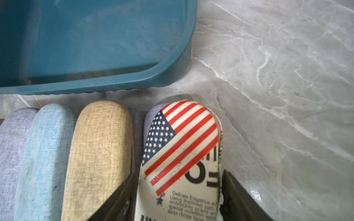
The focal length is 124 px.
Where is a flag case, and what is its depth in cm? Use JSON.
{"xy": [182, 134], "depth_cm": 8.8}
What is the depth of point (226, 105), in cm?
15.5
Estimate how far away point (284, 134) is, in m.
0.137
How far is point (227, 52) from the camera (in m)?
0.162
